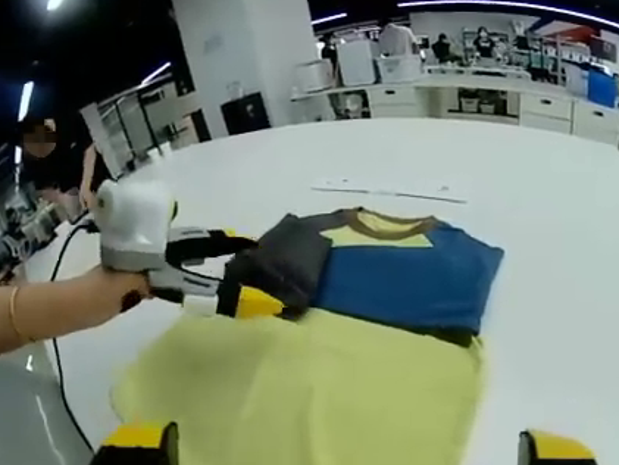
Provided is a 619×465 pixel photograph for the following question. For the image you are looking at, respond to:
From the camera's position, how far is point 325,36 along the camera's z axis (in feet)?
17.739

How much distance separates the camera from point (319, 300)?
1.100ft

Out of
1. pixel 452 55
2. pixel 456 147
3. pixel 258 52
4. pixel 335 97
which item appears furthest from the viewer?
pixel 452 55

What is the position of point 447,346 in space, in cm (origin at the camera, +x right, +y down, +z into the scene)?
(12.3, 9.9, 24.3)

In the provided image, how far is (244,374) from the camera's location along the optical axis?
27.5 centimetres

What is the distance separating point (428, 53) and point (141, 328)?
229.05 inches

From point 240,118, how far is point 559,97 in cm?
257.3

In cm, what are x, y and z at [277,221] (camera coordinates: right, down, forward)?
(-5.6, -2.0, 53.9)

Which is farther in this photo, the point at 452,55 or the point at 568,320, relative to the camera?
the point at 452,55

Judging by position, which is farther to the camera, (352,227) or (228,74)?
(228,74)

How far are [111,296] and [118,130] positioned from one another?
661.5 centimetres

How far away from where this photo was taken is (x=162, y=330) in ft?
1.202

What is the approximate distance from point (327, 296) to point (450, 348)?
0.480 ft

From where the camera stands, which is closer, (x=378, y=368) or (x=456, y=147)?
(x=378, y=368)

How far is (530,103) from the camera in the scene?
1.583 m

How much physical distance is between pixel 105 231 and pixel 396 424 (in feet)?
0.921

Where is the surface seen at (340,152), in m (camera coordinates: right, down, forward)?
(0.078, -0.216, 0.808)

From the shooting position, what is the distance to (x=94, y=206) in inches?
8.17

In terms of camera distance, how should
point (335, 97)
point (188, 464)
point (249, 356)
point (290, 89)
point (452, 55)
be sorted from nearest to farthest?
point (188, 464) < point (249, 356) < point (290, 89) < point (335, 97) < point (452, 55)

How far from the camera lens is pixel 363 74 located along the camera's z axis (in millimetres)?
2228

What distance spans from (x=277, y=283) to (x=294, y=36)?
327.1cm

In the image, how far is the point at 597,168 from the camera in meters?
0.482

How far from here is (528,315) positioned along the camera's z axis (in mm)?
243
